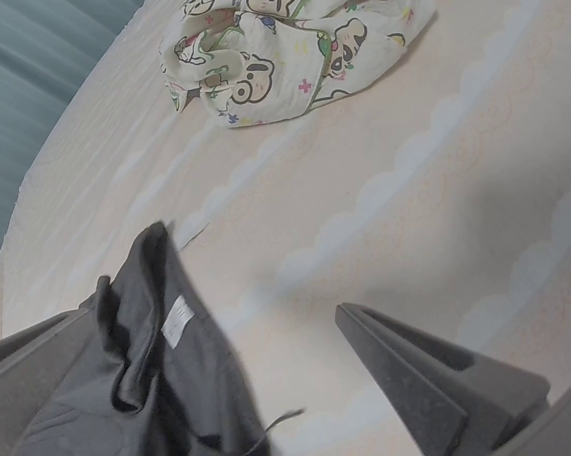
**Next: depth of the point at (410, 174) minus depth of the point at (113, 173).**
Roughly -6.4 inches

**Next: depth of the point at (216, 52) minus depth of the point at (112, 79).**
Roughly -12.1 inches

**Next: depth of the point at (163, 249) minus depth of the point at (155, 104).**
Roughly -3.9 inches

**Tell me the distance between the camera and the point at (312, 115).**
Roughly 6.7 inches

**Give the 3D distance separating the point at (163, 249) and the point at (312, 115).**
Roughly 5.8 inches

